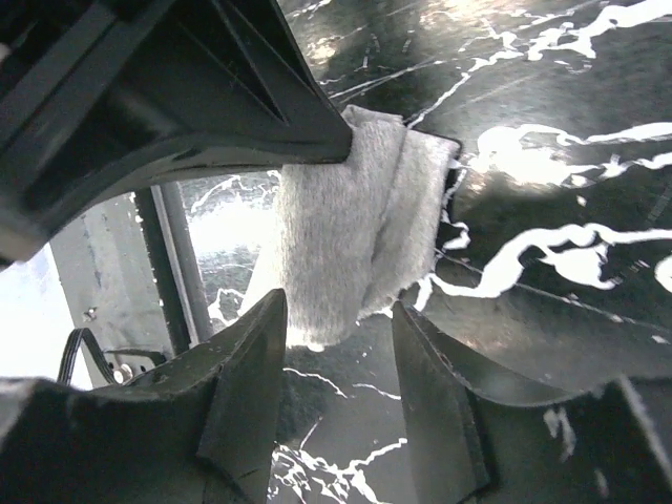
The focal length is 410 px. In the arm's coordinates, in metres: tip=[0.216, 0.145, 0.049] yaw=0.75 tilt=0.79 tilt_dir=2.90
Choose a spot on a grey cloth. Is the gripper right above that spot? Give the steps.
Grey cloth: pixel (353, 235)
Where the gripper would land: (357, 295)
Offset right in the picture ≈ -0.002 m
Offset up in the picture ≈ 0.024 m
Picture right, in the arm's axes = (cos(yaw), sin(yaw)) = (cos(0.75), sin(0.75)) = (0.732, 0.682)
Picture up, in the arm's axes = (-sin(yaw), cos(yaw)) = (-0.682, 0.732)
Move = offset right · picture right + offset up · picture up = -0.002 · (0.732, 0.682) + 0.024 · (-0.682, 0.732) = (-0.018, 0.016) m
New position = tip + move = (0.216, 0.145) + (-0.018, 0.016) = (0.198, 0.161) m
Distance to move = √((-0.018)² + 0.016²) = 0.024 m
Lined up (within 0.02 m)? 0.024 ≥ 0.02, so no
